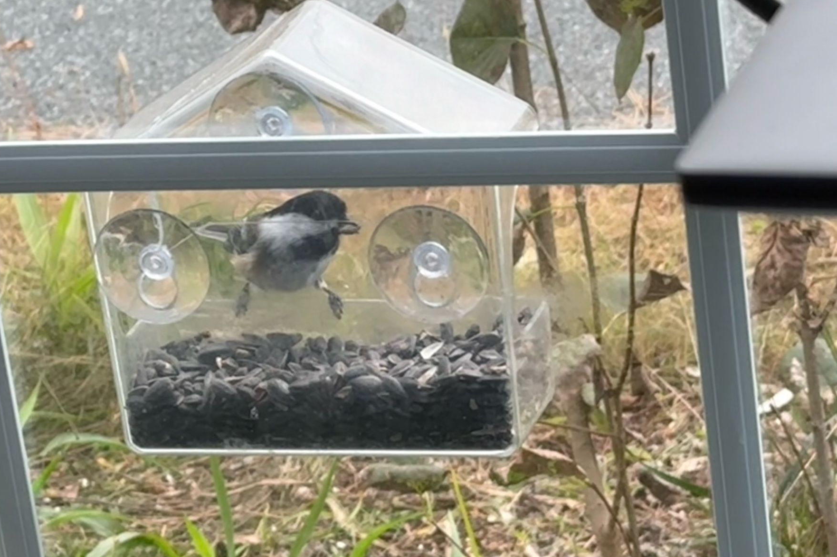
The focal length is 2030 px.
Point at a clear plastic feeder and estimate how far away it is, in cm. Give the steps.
Pixel: (320, 268)
Endpoints: (225, 56), (411, 454)
Size in pixels = sqrt((411 - 225)^2 + (454 - 56)^2) = 439 px
Actual size ≈ 17.2 cm
Distance = focal length * actual size / size in pixels = 2030 * 17.2 / 439 = 79.5 cm
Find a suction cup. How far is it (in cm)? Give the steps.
Pixel: (266, 109)
Endpoints: (210, 106), (326, 112)
Size in pixels = sqrt((326 - 210)^2 + (112 - 106)^2) = 116 px
Actual size ≈ 4.5 cm
Distance = focal length * actual size / size in pixels = 2030 * 4.5 / 116 = 78.8 cm
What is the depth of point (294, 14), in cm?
79.0
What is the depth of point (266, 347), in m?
0.80
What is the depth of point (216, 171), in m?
0.80
